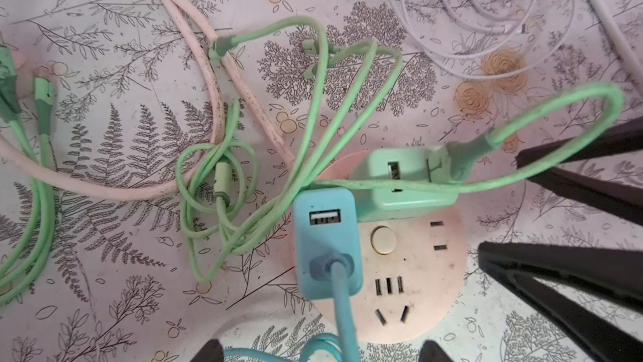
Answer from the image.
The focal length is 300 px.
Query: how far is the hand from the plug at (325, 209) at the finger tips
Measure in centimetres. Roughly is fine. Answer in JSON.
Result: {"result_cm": 5}
